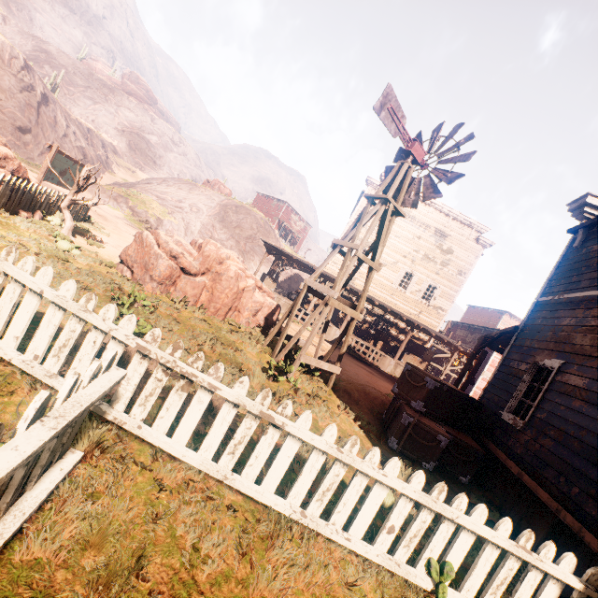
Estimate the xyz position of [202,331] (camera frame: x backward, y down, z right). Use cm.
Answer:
(-678, 73, -219)

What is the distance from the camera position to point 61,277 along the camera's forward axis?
5910 mm

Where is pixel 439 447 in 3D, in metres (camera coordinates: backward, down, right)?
(-6.32, 3.13, 2.97)

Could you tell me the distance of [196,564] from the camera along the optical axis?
7.18 ft

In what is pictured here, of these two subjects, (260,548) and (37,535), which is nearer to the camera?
(37,535)

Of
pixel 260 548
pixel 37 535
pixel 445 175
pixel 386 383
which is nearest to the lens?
pixel 37 535

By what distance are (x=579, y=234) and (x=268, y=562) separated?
10322 mm

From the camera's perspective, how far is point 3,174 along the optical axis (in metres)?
7.40

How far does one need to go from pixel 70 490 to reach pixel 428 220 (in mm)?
24916

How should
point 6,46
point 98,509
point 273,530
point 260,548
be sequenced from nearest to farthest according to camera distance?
point 98,509
point 260,548
point 273,530
point 6,46

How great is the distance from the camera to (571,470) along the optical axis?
4820mm

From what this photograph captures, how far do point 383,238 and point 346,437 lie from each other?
5183mm

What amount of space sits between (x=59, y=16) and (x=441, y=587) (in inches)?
4381

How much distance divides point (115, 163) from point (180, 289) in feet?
170

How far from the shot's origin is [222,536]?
8.21 ft

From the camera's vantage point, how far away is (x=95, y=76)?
58.8 metres

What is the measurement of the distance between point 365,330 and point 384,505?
19.5 m

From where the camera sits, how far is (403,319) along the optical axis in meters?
18.6

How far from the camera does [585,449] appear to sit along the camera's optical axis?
4.77 metres

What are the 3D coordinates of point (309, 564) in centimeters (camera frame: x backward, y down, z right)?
(-253, 225, 9)

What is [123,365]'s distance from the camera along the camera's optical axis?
369 cm

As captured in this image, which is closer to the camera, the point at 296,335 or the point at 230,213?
the point at 296,335

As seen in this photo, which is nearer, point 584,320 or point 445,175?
point 584,320
